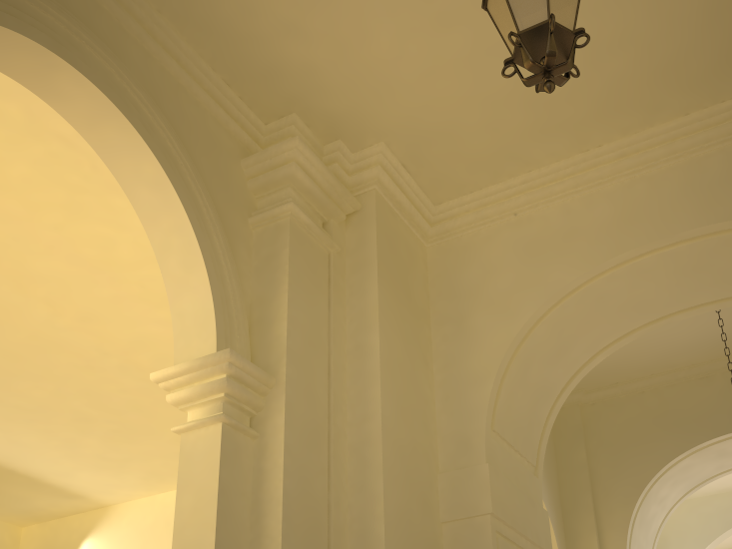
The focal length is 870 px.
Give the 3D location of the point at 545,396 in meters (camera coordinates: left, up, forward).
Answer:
(-1.70, -1.15, 8.16)

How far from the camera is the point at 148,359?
1096 cm

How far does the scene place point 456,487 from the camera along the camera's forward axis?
275 inches

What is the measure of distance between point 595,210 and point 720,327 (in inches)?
143

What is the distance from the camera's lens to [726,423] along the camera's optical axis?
10603mm

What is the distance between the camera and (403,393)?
23.0 feet

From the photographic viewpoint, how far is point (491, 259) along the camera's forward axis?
8.00m

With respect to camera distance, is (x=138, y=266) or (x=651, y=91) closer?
(x=651, y=91)

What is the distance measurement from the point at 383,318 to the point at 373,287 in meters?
0.28

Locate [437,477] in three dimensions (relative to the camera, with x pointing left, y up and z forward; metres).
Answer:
(-0.60, -1.68, 7.11)

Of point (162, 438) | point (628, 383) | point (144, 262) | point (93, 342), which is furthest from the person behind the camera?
point (162, 438)

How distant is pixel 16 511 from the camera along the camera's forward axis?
50.9 ft

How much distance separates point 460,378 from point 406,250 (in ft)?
4.23

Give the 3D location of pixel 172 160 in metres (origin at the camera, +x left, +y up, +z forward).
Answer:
(1.34, 0.77, 6.31)

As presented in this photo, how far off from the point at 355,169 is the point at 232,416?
276 cm

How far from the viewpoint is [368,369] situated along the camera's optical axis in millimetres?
6808

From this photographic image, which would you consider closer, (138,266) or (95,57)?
(95,57)

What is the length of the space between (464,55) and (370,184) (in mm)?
1382

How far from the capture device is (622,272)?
7.54m

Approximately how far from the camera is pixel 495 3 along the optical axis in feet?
13.3

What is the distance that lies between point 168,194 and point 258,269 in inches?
38.1

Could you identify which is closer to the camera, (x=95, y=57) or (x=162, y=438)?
(x=95, y=57)

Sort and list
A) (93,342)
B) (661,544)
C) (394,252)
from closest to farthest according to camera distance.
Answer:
(394,252)
(93,342)
(661,544)
